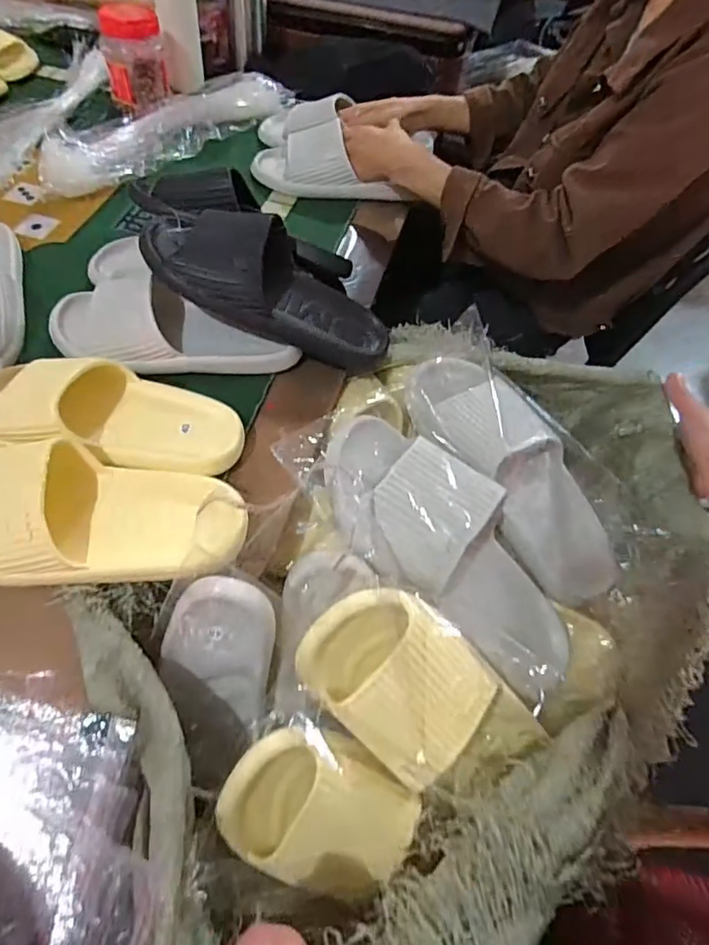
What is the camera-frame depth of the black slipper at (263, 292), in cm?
57.3
